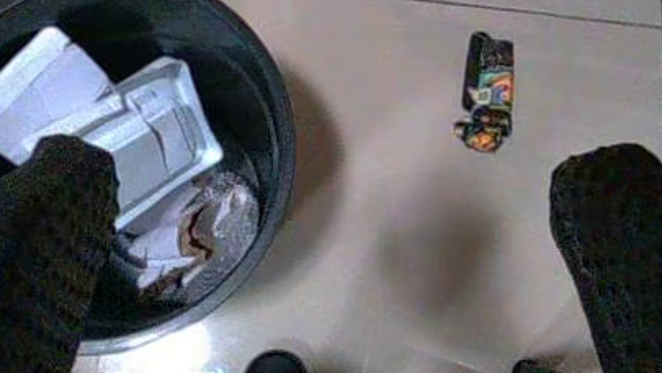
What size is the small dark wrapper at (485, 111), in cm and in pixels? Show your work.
Actual size ≈ 12.0 cm
Opposite edges: (479, 152), (498, 40)
Apparent size = √((498 - 479)² + (152 - 40)²) = 114 px
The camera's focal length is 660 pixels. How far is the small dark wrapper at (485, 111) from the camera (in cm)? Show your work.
Depth = focal length × actual size / apparent size = 660 × 12.0 / 114 = 69.5 cm
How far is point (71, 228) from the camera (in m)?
0.08
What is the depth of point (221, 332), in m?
0.62
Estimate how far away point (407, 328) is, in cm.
62.3
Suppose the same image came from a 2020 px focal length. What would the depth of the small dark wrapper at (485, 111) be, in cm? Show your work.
Depth = focal length × actual size / apparent size = 2020 × 12.0 / 114 = 212.6 cm
